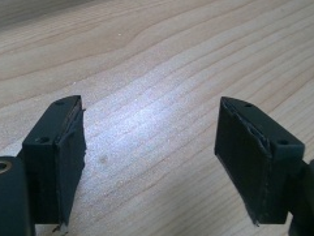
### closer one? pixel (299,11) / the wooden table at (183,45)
wooden table at (183,45)

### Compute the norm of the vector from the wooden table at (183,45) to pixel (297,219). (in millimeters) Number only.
110

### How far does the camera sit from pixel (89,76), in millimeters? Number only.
134

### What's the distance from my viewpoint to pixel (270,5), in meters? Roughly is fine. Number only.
0.20

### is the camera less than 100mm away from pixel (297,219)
yes

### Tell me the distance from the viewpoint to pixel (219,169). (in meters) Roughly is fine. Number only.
0.13

